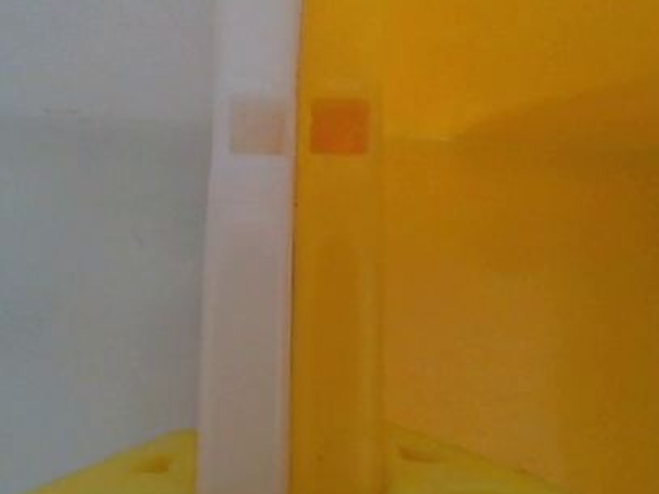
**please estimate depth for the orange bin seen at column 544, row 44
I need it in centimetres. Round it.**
12 centimetres

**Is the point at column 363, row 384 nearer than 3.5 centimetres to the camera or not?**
no

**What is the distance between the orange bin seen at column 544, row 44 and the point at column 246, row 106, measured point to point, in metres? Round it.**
0.06 metres

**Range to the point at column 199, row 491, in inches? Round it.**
3 inches

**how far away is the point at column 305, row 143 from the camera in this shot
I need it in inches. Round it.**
3 inches

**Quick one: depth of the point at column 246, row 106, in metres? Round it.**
0.08 metres

